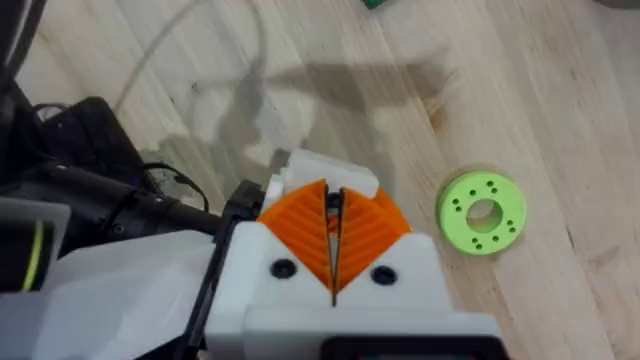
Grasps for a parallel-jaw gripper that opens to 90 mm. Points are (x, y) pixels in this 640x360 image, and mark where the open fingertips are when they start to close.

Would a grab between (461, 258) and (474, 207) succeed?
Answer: Yes

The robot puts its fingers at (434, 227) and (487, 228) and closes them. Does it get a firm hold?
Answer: No

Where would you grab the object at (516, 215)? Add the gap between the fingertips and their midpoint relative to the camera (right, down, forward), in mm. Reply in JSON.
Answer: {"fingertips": [[443, 247], [479, 208]], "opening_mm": 58, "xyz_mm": [148, 57, 396]}

